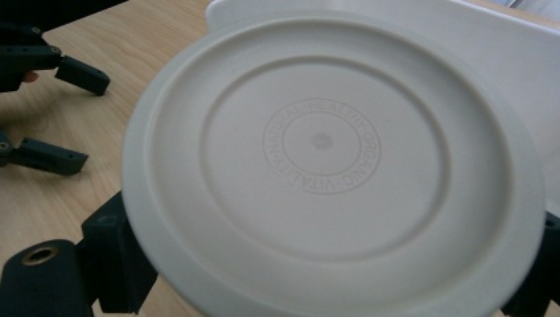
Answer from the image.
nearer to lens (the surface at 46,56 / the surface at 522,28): The surface at 522,28
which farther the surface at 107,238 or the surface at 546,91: The surface at 546,91
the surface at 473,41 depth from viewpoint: 19.4 centimeters
